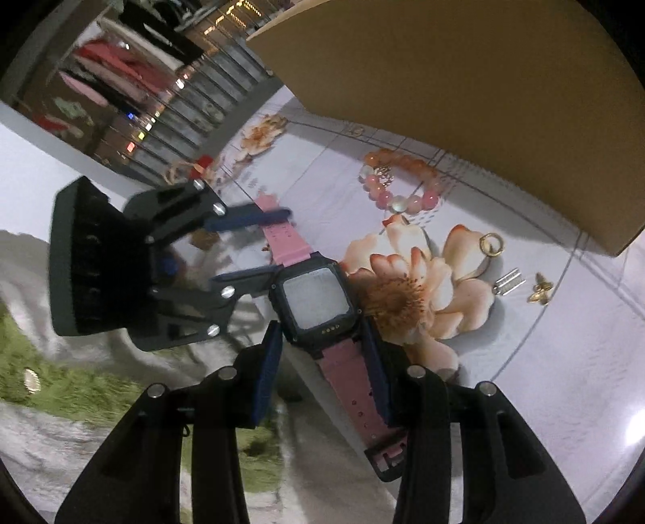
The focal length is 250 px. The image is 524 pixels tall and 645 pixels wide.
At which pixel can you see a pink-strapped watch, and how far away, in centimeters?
(313, 294), 12.0 centimeters

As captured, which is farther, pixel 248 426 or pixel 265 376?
pixel 265 376

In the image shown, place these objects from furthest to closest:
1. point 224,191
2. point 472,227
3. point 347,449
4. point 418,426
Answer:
point 224,191, point 347,449, point 472,227, point 418,426

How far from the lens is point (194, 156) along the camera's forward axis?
2.03m

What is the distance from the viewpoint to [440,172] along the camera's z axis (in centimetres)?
13.0

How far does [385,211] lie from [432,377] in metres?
0.10

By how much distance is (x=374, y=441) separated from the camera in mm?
95

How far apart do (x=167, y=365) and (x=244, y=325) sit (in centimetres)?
16.7

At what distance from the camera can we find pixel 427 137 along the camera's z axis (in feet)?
0.48

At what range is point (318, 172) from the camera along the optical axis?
7.39 inches

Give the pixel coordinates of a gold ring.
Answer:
(492,244)

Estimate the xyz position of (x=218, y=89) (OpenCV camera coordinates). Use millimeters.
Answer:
(-1008, -1757, 1835)

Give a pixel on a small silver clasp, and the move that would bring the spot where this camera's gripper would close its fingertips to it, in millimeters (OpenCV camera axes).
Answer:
[509, 281], offset (88, -29, -37)

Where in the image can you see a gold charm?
(539, 288)

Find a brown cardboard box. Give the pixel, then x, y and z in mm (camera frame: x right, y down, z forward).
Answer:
(484, 101), at (80, -81, 81)

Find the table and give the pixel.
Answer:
[544, 363]

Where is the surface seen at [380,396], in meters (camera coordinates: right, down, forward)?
(0.021, 0.045, 0.076)

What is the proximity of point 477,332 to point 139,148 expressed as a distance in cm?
283.2

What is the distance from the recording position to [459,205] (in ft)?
0.39

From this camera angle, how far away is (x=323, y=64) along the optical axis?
0.456 ft

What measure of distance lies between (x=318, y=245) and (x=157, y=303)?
0.11 meters

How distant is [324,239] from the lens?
16.1 cm
